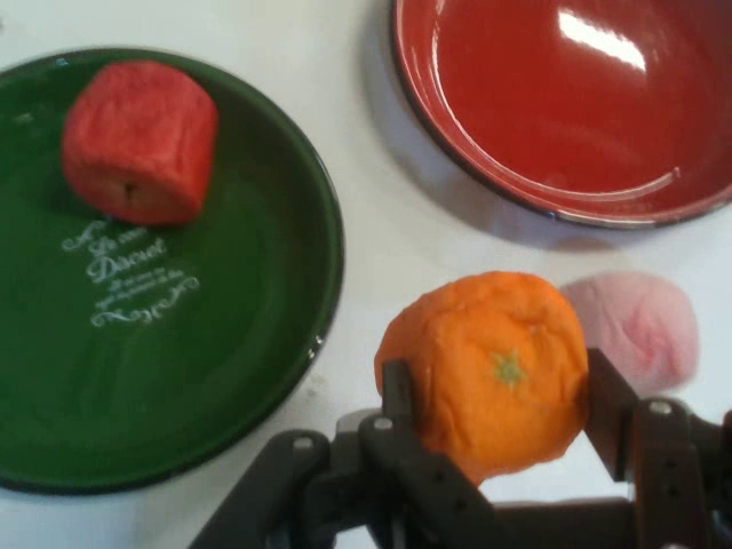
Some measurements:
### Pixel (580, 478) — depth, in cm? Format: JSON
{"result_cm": 35}

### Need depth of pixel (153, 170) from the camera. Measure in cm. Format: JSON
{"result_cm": 31}

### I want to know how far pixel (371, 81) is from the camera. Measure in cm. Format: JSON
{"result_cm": 41}

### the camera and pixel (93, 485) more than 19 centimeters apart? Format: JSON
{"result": true}

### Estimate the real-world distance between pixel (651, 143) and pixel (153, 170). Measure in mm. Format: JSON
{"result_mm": 289}

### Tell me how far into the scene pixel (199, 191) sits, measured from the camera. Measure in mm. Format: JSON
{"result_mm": 336}

